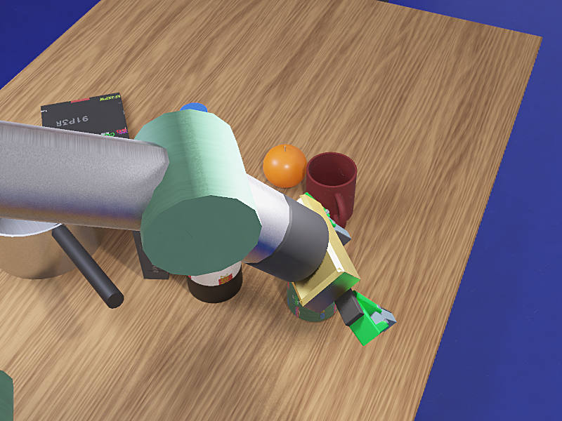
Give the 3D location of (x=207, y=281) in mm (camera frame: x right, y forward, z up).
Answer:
(-95, 920, -91)

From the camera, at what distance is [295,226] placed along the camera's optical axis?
1.753 ft

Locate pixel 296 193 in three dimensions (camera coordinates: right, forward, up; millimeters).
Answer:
(23, 1093, 26)

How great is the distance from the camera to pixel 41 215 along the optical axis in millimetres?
448

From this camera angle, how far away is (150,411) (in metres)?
0.85

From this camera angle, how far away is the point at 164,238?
1.524 ft

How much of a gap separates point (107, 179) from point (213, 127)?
0.291 feet

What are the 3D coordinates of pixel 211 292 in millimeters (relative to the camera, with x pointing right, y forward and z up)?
(-92, 939, -109)

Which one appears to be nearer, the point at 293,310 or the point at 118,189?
the point at 118,189

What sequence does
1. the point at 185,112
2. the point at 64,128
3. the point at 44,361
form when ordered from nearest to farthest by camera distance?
the point at 185,112 < the point at 44,361 < the point at 64,128

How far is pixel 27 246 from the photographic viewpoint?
931mm

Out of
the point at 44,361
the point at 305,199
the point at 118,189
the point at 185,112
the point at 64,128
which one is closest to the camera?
the point at 118,189

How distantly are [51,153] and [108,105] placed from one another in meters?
0.81

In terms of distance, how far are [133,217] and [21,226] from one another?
65.0 centimetres

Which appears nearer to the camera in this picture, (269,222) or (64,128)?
(269,222)

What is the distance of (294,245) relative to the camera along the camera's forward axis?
0.54 metres

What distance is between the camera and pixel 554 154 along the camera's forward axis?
2378 mm

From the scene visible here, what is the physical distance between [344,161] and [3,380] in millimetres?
554

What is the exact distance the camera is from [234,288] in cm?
95.4

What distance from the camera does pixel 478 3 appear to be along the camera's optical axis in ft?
9.86

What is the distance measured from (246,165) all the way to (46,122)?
1.143ft

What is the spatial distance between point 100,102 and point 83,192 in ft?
2.69

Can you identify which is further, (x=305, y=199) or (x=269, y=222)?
(x=305, y=199)
